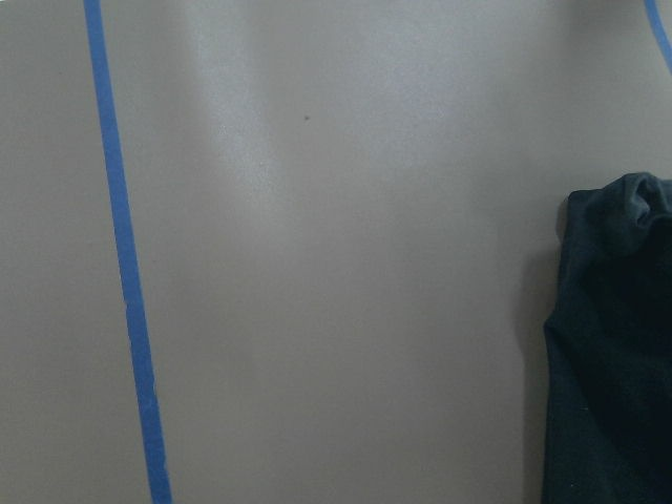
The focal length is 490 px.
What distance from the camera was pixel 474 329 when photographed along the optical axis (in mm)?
293

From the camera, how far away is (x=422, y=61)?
13.33 inches

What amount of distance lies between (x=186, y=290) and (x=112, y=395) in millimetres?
67

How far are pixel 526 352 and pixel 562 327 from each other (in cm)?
2.6

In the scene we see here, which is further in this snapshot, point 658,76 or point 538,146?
point 658,76

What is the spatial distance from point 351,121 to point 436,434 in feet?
0.655

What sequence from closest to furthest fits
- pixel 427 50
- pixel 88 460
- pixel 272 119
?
1. pixel 88 460
2. pixel 272 119
3. pixel 427 50

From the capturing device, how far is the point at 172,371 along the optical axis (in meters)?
0.268

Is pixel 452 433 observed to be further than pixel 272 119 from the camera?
No

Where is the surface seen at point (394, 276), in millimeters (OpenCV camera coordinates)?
(35, 13, 296)

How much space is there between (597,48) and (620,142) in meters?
0.076

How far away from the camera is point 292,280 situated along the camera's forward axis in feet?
0.947

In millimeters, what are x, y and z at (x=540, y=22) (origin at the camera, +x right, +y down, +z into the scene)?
(150, -171, 359)

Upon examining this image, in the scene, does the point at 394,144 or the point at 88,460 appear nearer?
the point at 88,460

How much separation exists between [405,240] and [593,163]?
146mm

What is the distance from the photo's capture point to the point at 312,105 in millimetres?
321

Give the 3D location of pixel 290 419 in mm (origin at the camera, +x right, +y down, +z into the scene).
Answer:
(-25, 90, 268)

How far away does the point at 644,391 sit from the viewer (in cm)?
28.1

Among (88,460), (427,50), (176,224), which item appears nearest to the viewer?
(88,460)

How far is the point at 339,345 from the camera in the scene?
0.282 meters

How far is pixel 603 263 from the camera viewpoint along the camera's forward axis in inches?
11.73

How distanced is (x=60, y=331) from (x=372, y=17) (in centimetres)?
28.4

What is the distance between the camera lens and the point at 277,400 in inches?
10.64
